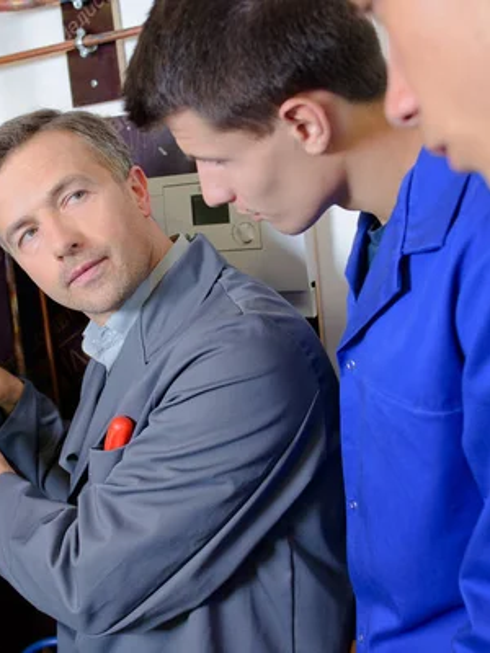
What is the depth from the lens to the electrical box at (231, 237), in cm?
132.7
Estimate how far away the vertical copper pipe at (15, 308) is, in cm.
139.2
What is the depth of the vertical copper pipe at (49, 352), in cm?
147.8
